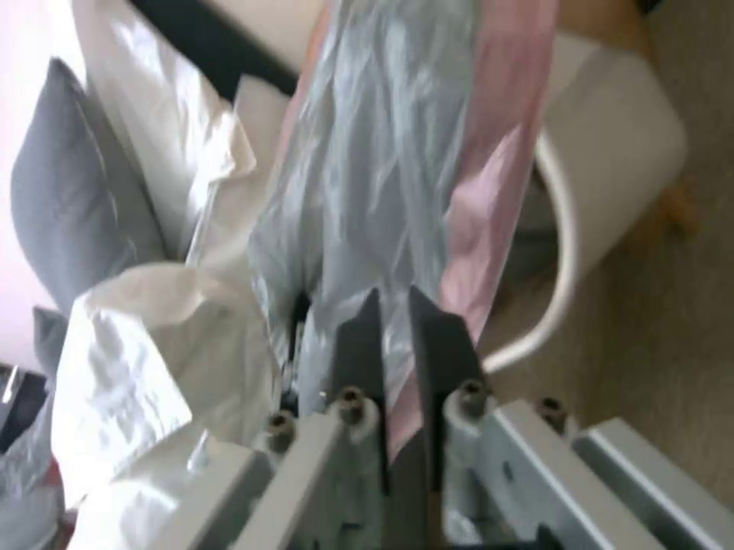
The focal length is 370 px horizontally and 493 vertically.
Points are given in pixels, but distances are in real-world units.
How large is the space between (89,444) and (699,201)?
2.634 ft

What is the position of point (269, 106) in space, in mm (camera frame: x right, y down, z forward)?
(-199, -260, 757)

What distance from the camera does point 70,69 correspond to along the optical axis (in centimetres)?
64.4

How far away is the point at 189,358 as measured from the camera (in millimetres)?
438

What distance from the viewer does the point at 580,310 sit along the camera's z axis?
60.9 centimetres

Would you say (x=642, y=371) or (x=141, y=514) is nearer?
(x=141, y=514)

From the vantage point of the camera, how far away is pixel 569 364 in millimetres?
603

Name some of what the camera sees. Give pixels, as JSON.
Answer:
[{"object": "trash can", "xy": [612, 175]}]

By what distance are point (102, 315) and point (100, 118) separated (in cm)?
38.4

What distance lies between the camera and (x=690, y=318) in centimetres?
48.4

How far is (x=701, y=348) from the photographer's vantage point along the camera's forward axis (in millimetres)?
470

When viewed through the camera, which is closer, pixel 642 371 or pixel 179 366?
pixel 179 366

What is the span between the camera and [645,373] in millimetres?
514

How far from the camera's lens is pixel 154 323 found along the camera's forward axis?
404mm

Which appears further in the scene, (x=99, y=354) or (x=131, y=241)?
(x=131, y=241)

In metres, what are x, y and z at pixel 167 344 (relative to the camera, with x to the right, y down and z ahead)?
(-0.221, 0.056, 0.410)

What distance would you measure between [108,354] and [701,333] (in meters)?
0.710

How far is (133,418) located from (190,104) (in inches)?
17.70
